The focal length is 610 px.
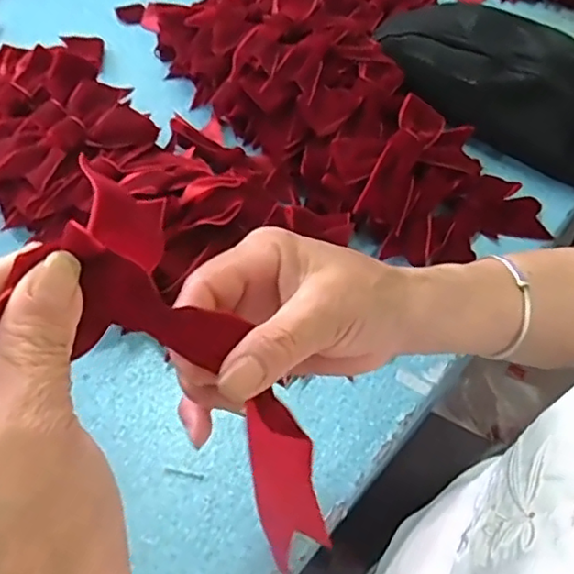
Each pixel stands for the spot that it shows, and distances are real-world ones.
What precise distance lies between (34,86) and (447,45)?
1.233ft

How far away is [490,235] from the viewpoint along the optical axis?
521 mm

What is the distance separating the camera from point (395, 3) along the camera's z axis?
2.174 ft

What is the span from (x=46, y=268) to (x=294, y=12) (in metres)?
0.438

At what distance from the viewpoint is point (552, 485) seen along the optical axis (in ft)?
0.890

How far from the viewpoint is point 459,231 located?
20.55 inches

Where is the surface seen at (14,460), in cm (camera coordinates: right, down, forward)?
(-7.0, 4.4, 16.1)

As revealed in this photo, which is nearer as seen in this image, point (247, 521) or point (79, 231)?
point (79, 231)

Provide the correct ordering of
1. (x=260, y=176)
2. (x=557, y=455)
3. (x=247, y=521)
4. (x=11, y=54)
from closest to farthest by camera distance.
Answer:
(x=557, y=455), (x=247, y=521), (x=260, y=176), (x=11, y=54)

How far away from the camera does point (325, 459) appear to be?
0.415 m

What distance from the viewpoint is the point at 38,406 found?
0.170 meters

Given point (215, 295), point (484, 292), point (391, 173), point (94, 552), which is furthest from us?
point (391, 173)

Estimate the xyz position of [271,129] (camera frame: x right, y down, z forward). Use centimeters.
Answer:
(-1.3, -13.6, 51.8)

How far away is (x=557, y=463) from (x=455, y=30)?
426 mm

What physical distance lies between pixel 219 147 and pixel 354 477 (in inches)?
11.94

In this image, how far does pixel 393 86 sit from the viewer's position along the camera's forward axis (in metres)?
0.522

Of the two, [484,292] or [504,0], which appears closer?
[484,292]

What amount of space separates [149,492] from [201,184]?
0.214m

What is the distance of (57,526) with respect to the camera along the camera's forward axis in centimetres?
16.2

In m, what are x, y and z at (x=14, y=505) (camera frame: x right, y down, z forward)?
(-0.069, 0.055, 0.159)

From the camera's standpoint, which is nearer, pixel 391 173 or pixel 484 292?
pixel 484 292

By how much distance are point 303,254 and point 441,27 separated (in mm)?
397

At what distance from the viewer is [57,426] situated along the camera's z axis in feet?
0.560
